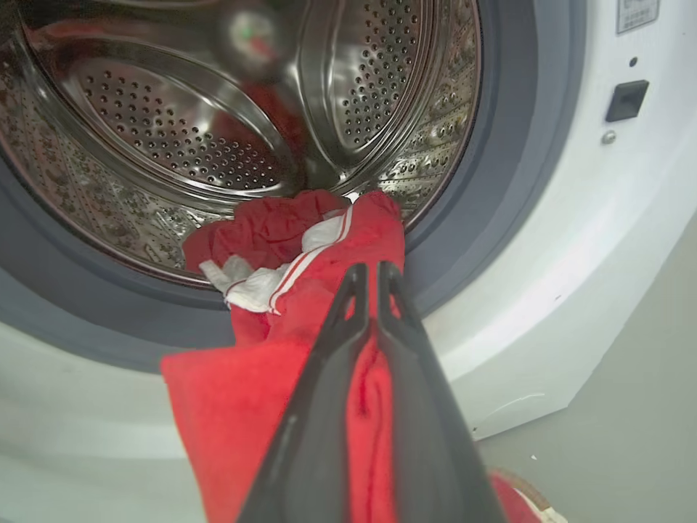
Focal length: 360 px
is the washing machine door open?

Yes, the door opening is clear and you can see inside.

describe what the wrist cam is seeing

A grey gripper holds red fabric with white trim at the opening of a front-loading washing machine, with its shiny metal interior visible behind.

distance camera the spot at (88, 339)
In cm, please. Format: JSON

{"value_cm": 23.4}

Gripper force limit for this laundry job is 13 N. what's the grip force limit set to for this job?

13 N

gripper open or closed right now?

Closed, pinching red fabric

